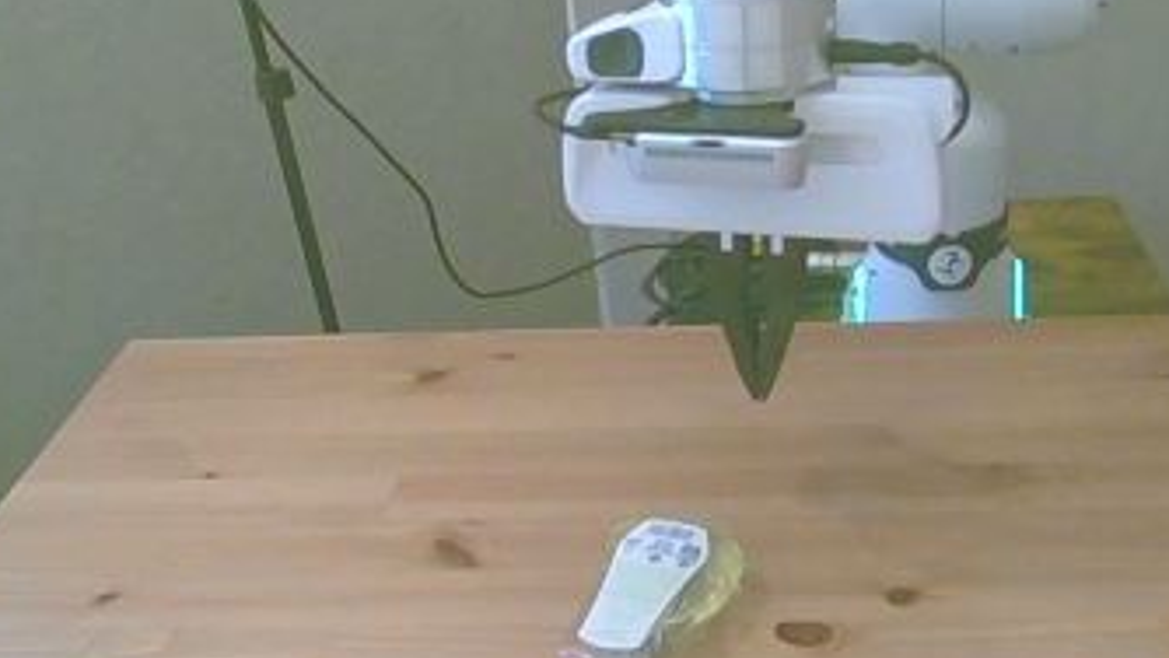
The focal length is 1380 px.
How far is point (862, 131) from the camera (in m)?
0.659
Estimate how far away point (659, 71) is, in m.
0.652
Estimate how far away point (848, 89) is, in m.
0.652
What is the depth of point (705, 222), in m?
0.703
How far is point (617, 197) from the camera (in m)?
0.710
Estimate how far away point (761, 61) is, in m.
0.633
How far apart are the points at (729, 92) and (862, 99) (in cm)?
6.3
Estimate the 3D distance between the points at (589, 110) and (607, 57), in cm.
3.4
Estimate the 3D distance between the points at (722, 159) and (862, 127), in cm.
7.3
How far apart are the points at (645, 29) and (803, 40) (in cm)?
7.5
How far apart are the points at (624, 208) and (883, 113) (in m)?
0.146
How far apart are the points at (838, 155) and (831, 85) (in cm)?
3.3
